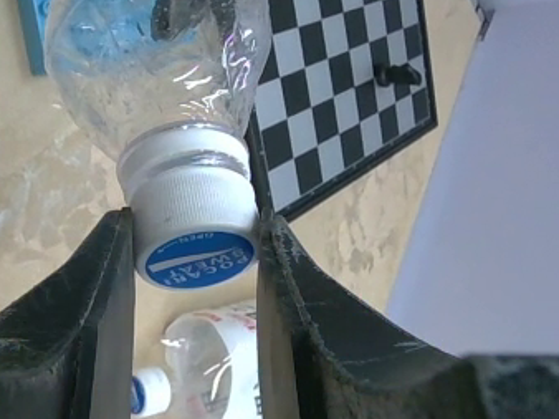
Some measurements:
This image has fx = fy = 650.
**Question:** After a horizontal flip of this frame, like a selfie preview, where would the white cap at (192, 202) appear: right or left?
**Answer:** right

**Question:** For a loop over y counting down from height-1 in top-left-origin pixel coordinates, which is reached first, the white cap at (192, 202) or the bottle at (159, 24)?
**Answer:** the white cap

